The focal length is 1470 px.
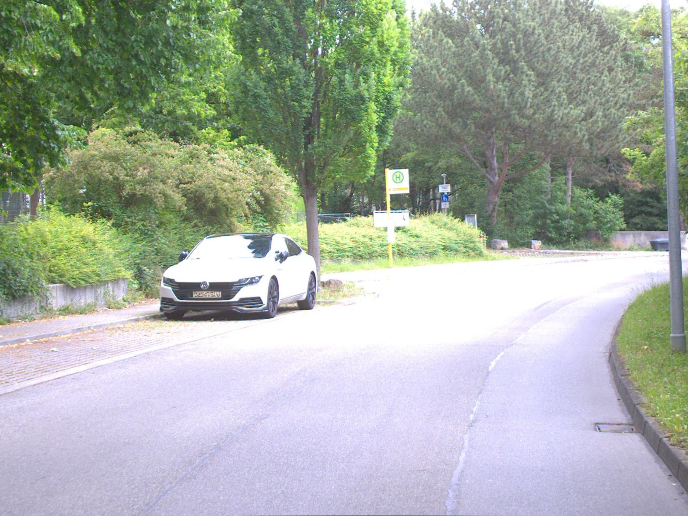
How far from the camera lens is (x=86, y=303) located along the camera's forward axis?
24.9 m

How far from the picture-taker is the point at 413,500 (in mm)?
8358

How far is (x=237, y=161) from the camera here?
3456 cm

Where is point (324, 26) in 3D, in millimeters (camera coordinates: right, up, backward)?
(-398, 4602, -29478)

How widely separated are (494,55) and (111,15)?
5031 centimetres

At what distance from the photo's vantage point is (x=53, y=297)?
2351 centimetres

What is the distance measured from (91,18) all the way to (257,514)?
12.2 m

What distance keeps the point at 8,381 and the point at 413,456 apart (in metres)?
5.70

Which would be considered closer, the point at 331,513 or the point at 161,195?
the point at 331,513

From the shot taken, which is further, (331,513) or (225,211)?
(225,211)

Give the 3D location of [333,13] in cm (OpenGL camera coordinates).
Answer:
(-22, 510, -3093)

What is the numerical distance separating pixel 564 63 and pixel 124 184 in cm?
4266

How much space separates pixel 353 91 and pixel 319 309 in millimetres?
5265

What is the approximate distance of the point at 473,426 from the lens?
11.6 m

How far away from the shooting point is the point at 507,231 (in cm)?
7625

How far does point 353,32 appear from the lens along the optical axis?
29810 millimetres

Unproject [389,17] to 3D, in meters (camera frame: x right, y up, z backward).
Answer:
(0.94, 4.91, -30.28)

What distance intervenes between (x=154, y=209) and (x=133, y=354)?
13.9 m

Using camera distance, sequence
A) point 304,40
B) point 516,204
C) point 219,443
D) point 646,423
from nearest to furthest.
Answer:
point 219,443 → point 646,423 → point 304,40 → point 516,204

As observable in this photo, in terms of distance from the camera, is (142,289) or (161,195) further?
(161,195)

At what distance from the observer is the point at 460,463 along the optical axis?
9.77m

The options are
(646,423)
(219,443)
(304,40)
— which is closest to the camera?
(219,443)

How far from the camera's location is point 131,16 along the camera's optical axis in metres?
22.8
